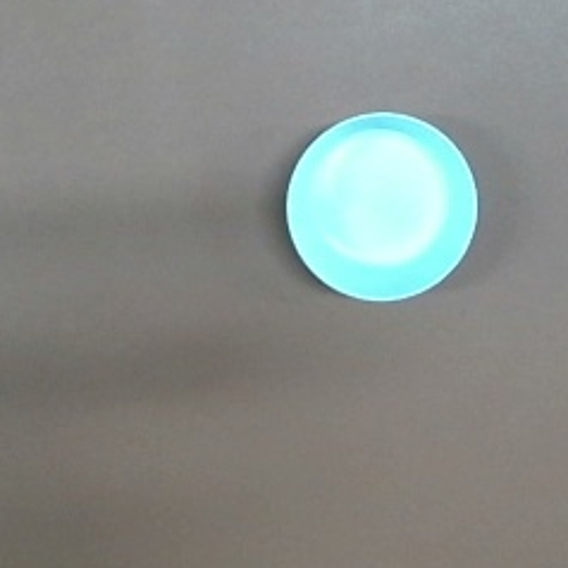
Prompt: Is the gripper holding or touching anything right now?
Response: Nothing that can be seen

Prompt: What's the camera's distance to the blue bowl near 383,206? In centimetres, please.
Response: 61.6 centimeters

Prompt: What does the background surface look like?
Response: It is a plain, smooth, grey-brown surface with some soft shadows across it.

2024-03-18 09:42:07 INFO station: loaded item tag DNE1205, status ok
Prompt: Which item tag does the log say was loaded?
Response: DNE1205

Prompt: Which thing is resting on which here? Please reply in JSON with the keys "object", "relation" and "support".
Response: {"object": "round dish", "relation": "on", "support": "flat surface"}

